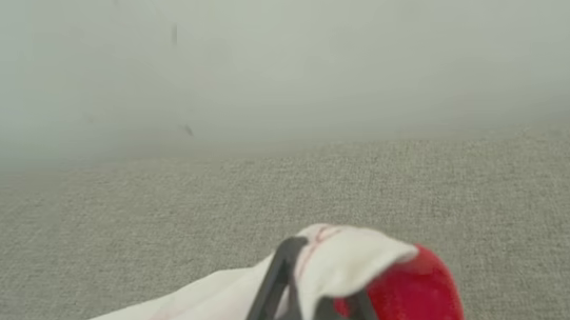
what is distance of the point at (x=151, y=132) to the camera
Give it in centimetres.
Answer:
48.1 cm
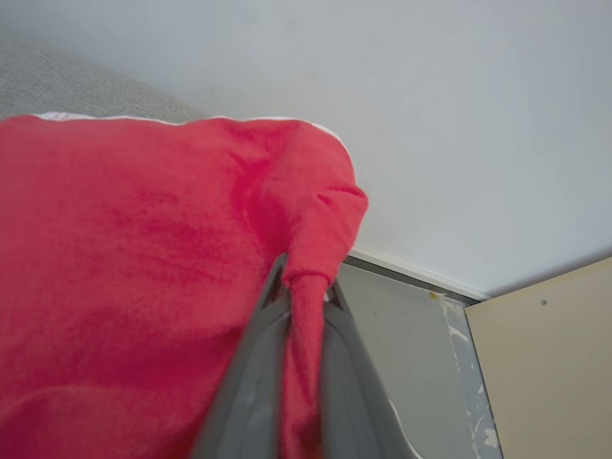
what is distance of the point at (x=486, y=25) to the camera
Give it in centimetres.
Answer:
32.7 cm
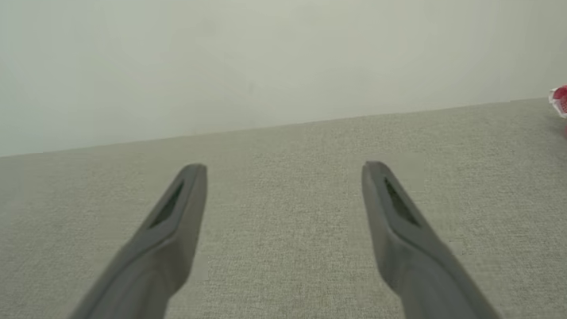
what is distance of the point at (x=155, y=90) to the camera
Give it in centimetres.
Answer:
67.4 cm
